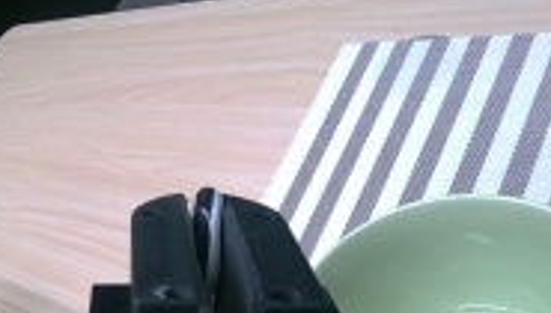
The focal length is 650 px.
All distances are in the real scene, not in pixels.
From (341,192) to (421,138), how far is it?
0.05 meters

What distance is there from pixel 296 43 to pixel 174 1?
4.520ft

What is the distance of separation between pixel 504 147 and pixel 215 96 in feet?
0.70

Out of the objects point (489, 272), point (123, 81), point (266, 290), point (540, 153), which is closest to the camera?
point (266, 290)

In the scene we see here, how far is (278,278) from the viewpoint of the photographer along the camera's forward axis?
83 mm

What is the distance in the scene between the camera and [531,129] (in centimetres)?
35.8

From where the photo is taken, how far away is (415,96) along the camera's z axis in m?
0.41

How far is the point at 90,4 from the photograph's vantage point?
1.58 m

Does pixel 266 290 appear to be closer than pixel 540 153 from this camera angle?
Yes

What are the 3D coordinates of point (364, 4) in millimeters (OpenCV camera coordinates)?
(59, -105, 483)

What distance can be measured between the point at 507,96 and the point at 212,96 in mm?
205

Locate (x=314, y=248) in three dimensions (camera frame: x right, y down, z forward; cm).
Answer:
(2.0, 5.1, 36.5)

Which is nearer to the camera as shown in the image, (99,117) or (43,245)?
(43,245)

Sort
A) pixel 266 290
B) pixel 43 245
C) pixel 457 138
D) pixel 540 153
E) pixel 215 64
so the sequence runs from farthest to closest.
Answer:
pixel 215 64 > pixel 43 245 > pixel 457 138 > pixel 540 153 > pixel 266 290

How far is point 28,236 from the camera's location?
0.49 m

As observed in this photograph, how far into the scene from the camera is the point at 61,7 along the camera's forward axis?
1499mm

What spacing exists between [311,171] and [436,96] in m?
0.08

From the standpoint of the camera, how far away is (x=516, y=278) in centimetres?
26.8

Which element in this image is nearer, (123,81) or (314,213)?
(314,213)

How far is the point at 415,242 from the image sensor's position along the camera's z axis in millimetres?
273

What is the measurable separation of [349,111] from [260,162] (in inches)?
2.48

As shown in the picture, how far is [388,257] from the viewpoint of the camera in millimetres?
275

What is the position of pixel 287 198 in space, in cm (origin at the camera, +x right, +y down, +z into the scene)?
(0.6, 2.5, 39.8)
